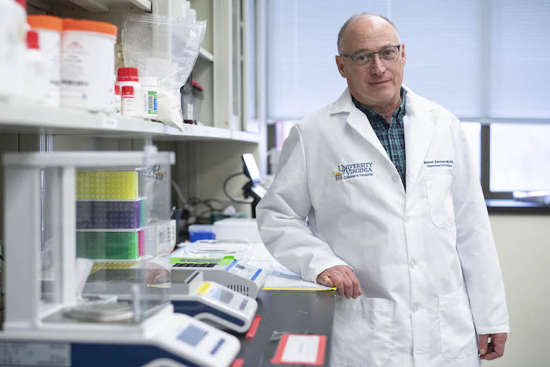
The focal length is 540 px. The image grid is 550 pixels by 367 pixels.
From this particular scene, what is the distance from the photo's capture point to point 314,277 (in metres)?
1.61

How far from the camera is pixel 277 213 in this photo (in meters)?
1.78

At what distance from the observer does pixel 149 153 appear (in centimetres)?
94

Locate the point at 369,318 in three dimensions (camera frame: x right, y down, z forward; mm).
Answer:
(283, 403, 1605)

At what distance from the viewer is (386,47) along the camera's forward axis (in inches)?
67.8

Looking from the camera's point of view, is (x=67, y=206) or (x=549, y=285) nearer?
(x=67, y=206)

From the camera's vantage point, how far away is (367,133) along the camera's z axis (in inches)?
67.5

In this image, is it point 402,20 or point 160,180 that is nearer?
point 160,180

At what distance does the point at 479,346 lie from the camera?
176 cm

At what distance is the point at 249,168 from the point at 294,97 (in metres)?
1.01

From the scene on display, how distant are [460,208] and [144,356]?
3.93 ft

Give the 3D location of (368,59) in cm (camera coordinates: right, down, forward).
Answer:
(30, -40, 174)

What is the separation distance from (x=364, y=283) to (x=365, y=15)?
2.82 feet

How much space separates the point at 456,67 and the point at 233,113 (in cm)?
156

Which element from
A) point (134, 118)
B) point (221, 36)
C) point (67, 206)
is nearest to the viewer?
point (67, 206)

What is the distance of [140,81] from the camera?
1.48 metres

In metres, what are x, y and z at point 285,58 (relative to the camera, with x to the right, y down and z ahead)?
(0.07, -0.82, 3.52)

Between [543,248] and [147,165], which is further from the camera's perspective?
[543,248]

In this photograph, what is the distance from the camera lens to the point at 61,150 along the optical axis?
1816 mm

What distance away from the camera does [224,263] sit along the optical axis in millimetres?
1634

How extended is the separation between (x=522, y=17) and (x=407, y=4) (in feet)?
2.32

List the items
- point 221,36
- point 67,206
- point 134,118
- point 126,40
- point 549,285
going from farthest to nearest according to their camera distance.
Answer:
point 549,285 → point 221,36 → point 126,40 → point 134,118 → point 67,206

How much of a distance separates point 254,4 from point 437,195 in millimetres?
2093
